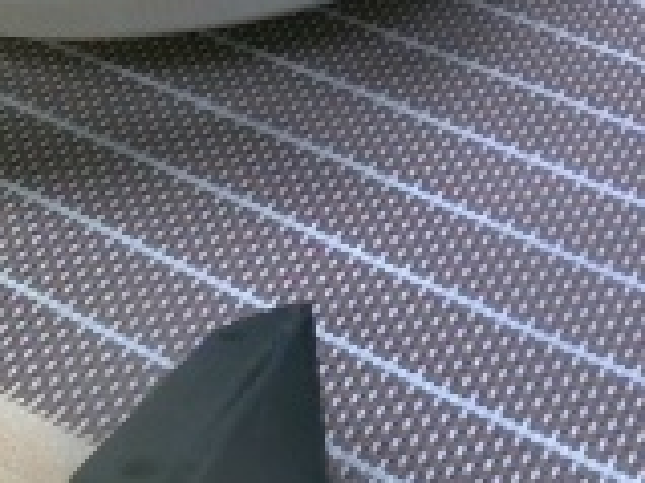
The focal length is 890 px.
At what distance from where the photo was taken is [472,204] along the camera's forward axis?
126mm

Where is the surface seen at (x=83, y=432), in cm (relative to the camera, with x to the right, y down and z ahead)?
(-2.9, 2.4, 11.8)

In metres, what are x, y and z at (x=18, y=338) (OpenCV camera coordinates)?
(-0.039, 0.013, 0.128)

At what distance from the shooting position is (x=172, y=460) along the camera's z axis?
67 millimetres

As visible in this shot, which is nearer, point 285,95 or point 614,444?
point 614,444

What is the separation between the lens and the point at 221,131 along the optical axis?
0.143m

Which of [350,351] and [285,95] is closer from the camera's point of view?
[350,351]

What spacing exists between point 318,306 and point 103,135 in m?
0.047

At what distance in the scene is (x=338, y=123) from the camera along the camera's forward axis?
13.9 centimetres

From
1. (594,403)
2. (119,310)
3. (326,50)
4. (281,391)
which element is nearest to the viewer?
(281,391)

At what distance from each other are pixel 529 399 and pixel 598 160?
0.040 metres

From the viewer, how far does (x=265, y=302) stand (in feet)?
0.406

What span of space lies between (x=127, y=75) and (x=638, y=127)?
0.267ft

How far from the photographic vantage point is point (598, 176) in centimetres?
12.4

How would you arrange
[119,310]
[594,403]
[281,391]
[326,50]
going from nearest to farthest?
[281,391] < [594,403] < [119,310] < [326,50]

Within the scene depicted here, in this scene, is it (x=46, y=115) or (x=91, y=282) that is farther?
(x=46, y=115)

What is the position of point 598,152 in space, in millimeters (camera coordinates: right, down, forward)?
(41, -13, 127)

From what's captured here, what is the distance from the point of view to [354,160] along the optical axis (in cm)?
13.5

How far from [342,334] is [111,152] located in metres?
0.050

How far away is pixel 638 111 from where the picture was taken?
129mm

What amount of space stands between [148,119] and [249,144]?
0.68 inches

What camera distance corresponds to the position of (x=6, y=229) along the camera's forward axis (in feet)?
0.459

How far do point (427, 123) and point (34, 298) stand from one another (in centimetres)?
6.0
